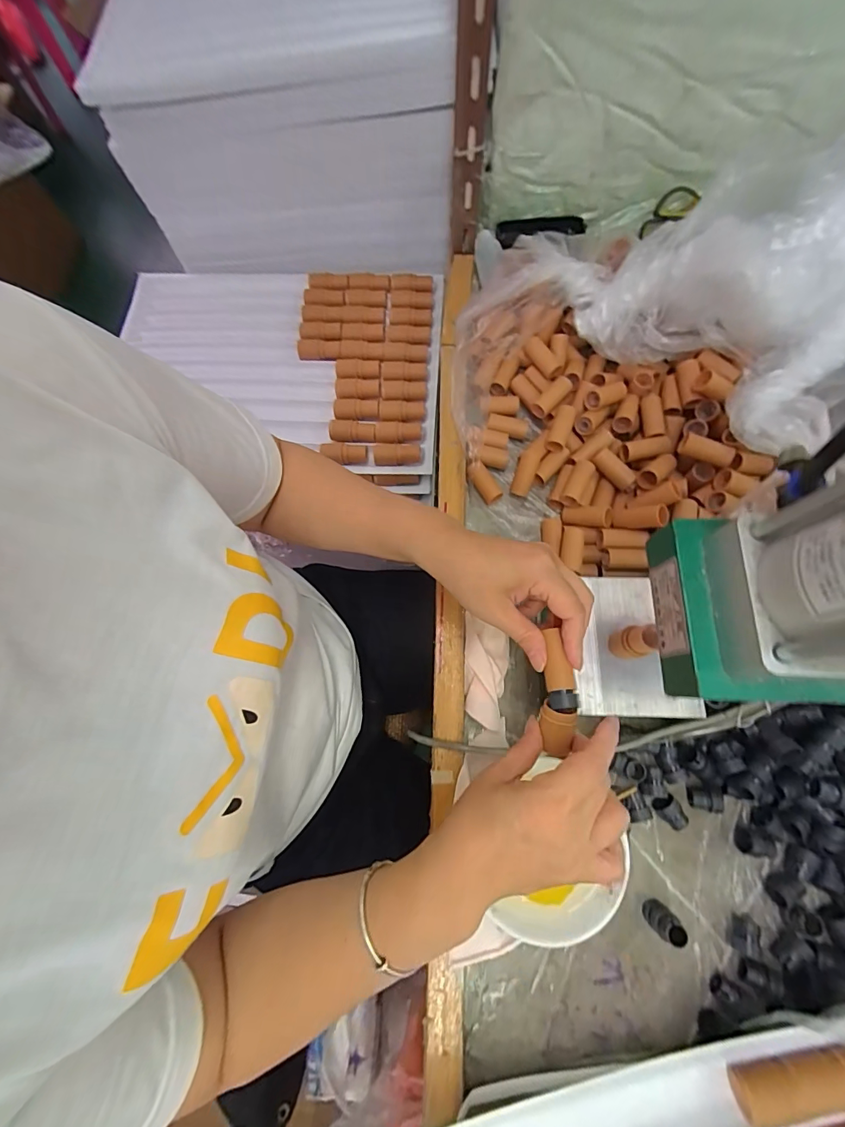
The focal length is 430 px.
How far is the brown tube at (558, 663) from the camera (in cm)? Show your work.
Endpoints: (552, 627), (561, 690)
True size ≈ 4.7 cm
Size in pixels = √((561 - 552)² + (690 - 627)²) = 64 px
Distance from the camera = focal length · true size / size in pixels = 430 · 4.7 / 64 = 31.6 cm
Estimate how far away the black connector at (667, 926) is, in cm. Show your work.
Endpoints: (643, 902), (686, 945)
True size ≈ 4.9 cm
Size in pixels = √((686 - 643)² + (945 - 902)²) = 61 px
Distance from the camera = focal length · true size / size in pixels = 430 · 4.9 / 61 = 34.5 cm
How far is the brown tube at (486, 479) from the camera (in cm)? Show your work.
Endpoints: (469, 461), (497, 500)
True size ≈ 5.2 cm
Size in pixels = √((497 - 469)² + (500 - 461)²) = 48 px
Distance from the camera = focal length · true size / size in pixels = 430 · 5.2 / 48 = 46.6 cm
